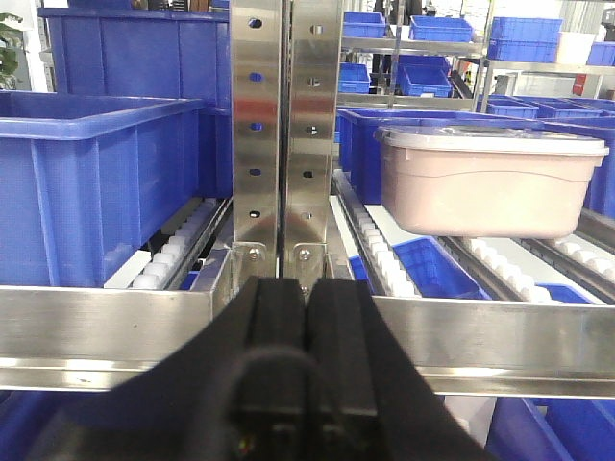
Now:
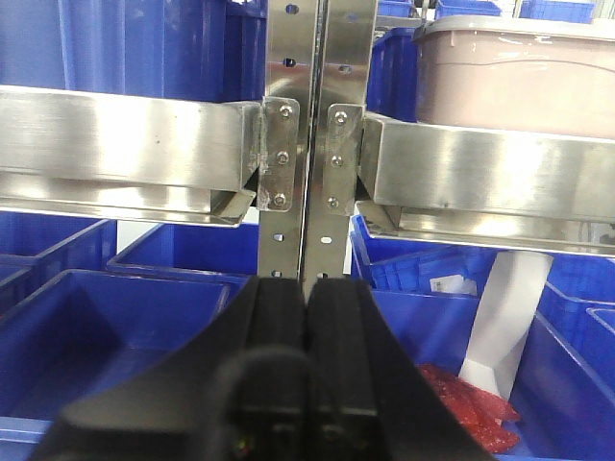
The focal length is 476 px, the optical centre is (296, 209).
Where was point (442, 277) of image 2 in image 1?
hidden
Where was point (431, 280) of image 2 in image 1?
hidden
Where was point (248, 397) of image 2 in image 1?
on the gripper
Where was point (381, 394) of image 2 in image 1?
on the gripper
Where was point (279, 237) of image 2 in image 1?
hidden
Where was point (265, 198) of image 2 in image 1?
hidden
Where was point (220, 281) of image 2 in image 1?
hidden
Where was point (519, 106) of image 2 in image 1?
[472, 209]
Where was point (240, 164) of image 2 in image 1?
hidden
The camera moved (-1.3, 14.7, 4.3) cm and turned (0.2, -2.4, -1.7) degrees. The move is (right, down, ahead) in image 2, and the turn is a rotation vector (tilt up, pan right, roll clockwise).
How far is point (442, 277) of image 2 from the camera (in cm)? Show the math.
Match in image 1: hidden, so can't triangulate
Estimated depth ≈ 93.4 cm
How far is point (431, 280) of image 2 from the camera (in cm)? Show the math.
Match in image 1: hidden, so can't triangulate
Estimated depth ≈ 93.7 cm
